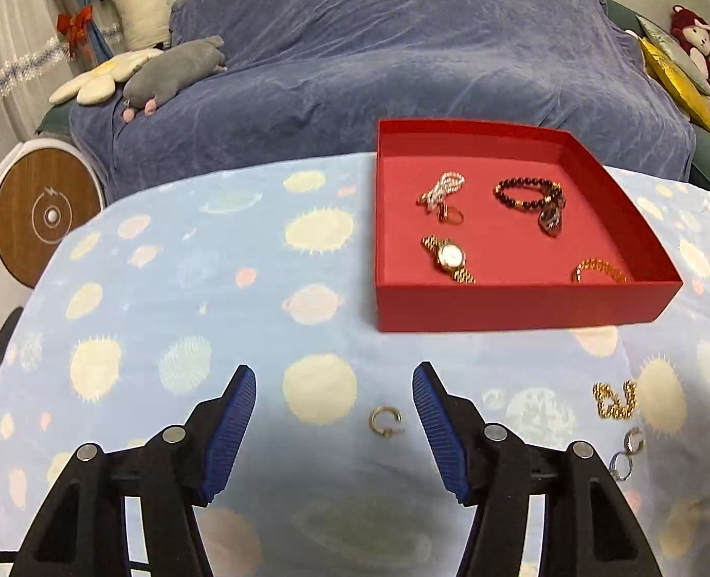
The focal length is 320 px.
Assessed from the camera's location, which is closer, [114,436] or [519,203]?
[114,436]

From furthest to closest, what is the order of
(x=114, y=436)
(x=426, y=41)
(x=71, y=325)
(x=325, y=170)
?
(x=426, y=41) → (x=325, y=170) → (x=71, y=325) → (x=114, y=436)

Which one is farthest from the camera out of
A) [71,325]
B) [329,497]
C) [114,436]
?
[71,325]

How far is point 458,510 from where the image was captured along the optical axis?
0.129 m

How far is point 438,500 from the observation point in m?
0.135

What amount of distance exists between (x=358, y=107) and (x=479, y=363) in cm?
72.7

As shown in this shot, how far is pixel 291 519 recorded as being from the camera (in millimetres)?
133

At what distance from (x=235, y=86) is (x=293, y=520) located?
97.4 centimetres

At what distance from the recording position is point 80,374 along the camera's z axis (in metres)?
0.192

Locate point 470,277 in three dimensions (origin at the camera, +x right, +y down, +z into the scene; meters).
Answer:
(0.085, -0.008, 0.223)

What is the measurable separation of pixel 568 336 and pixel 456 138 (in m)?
0.248

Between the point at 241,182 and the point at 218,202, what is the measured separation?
4.3 cm

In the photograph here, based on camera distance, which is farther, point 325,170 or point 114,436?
point 325,170

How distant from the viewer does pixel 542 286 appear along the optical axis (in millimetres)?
157

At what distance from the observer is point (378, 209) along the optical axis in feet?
0.704

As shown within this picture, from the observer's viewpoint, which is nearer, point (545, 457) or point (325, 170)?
point (545, 457)

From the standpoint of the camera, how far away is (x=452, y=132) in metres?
0.319

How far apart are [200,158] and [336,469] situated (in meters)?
0.914

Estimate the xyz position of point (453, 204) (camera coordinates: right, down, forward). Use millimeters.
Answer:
(94, -79, 285)

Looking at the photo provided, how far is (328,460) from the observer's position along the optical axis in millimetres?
155

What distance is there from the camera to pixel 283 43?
90.8cm

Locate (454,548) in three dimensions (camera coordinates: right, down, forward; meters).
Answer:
(0.053, 0.131, 0.115)

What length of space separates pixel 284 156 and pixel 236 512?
82.8 centimetres
